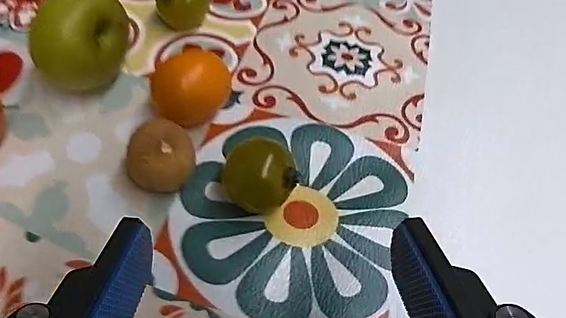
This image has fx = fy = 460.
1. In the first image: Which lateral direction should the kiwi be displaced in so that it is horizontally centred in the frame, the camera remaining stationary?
Right.
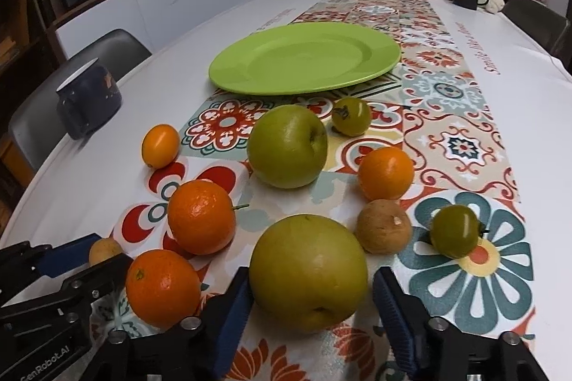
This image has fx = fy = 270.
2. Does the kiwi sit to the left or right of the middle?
Right.
